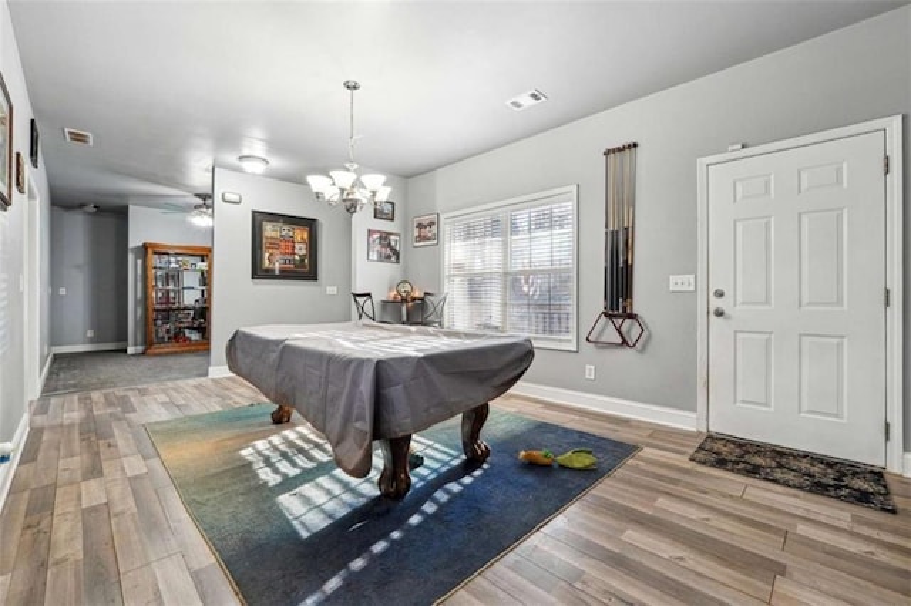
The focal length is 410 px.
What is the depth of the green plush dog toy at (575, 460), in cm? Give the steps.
Opposite edges: (554, 460), (597, 460)
Actual size ~ 24.6 cm
Size in pixels = 597 - 554 = 43 px
Distance = focal length * actual size / size in pixels = 410 * 24.6 / 43 = 234.6 cm
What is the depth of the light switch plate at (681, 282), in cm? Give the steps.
Opposite edges: (668, 283), (695, 283)
Actual size ~ 20.3 cm
Size in pixels = 695 - 668 = 27 px
Distance = focal length * actual size / size in pixels = 410 * 20.3 / 27 = 308.3 cm
